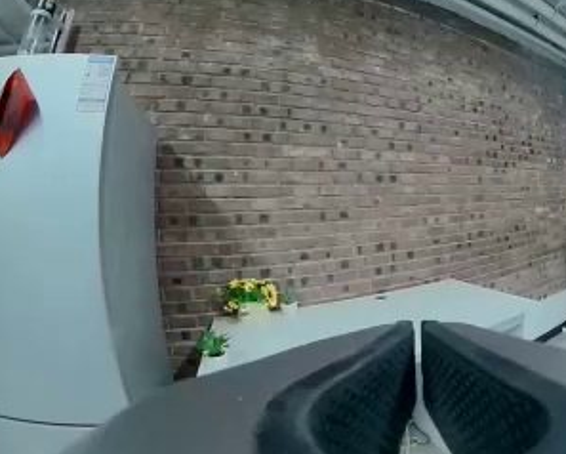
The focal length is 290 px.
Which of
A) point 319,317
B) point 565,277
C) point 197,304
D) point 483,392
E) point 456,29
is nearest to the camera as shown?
point 483,392

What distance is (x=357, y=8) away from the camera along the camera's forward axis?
4.250 ft

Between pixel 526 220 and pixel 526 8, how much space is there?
1.58 m

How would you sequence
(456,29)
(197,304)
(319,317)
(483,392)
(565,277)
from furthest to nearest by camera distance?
(565,277), (456,29), (197,304), (319,317), (483,392)

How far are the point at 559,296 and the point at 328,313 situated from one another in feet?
6.34

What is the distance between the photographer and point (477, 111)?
55.94 inches

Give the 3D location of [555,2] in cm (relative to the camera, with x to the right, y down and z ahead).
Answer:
(205.4, -189.3, 118.5)

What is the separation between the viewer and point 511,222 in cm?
149.0

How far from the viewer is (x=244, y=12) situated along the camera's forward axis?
122.8cm

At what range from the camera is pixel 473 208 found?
4.725ft

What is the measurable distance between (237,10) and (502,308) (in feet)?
5.83

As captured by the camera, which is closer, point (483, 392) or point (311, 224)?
point (483, 392)

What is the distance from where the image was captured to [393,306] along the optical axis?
3.849 ft

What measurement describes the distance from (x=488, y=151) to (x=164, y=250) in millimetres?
1844

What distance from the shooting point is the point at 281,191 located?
1.30m

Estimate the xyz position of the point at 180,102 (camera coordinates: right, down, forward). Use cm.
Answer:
(-46.1, -50.3, 122.4)

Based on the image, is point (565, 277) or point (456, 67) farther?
point (565, 277)

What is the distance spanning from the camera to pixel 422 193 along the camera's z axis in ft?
4.55

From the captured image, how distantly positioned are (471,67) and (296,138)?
1291 mm

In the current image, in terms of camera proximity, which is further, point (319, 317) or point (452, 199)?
point (452, 199)

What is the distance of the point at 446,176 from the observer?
4.617 ft

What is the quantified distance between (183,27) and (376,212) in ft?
4.11

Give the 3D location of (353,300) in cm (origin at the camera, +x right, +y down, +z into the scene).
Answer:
(30.9, 34.8, 132.2)
